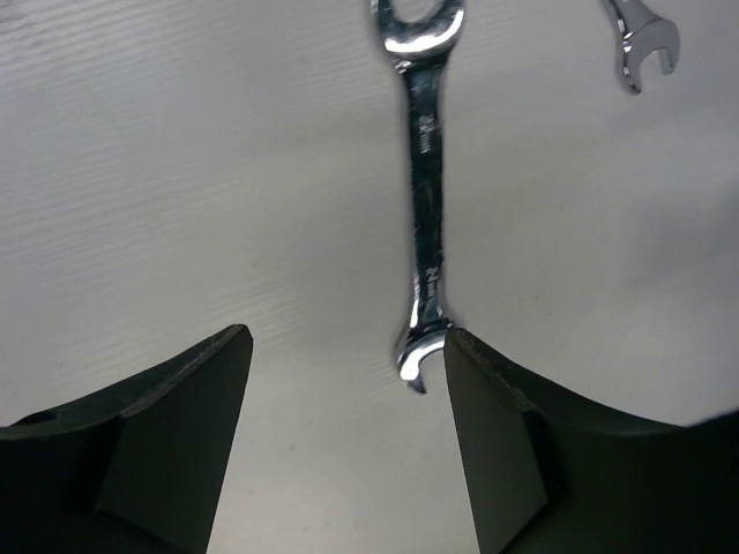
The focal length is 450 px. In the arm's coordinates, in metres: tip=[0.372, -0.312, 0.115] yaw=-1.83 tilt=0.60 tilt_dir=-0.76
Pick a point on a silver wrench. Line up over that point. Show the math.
Silver wrench: pixel (419, 46)
Going straight down, the gripper lands at: (300, 257)
Error right in the image: about 0.057 m
Error up in the image: about 0.097 m
Image right, in the arm's axes = (cos(yaw), sin(yaw)) = (cos(-1.83), sin(-1.83)) = (-0.256, -0.967)
Image up, in the arm's axes = (-sin(yaw), cos(yaw)) = (0.967, -0.256)
Move = error right * image right + error up * image up = 0.057 * (-0.256, -0.967) + 0.097 * (0.967, -0.256) = (0.079, -0.080) m
New position = tip + move = (0.372, -0.312) + (0.079, -0.080) = (0.451, -0.392) m
Length of the move = sqrt(0.079^2 + (-0.080)^2) = 0.112 m
Lined up before the move (within 0.02 m)? 0.112 >= 0.02, so no
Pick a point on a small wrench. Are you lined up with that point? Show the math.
Small wrench: pixel (644, 34)
Going straight down, the gripper lands at: (300, 257)
Error right in the image: about 0.177 m
Error up in the image: about 0.107 m
Image right, in the arm's axes = (cos(yaw), sin(yaw)) = (cos(-1.83), sin(-1.83)) = (-0.256, -0.967)
Image up, in the arm's axes = (-sin(yaw), cos(yaw)) = (0.967, -0.256)
Move = error right * image right + error up * image up = 0.177 * (-0.256, -0.967) + 0.107 * (0.967, -0.256) = (0.058, -0.199) m
New position = tip + move = (0.372, -0.312) + (0.058, -0.199) = (0.430, -0.511) m
Length of the move = sqrt(0.058^2 + (-0.199)^2) = 0.207 m
Lined up (within 0.02 m)? 0.207 >= 0.02, so no
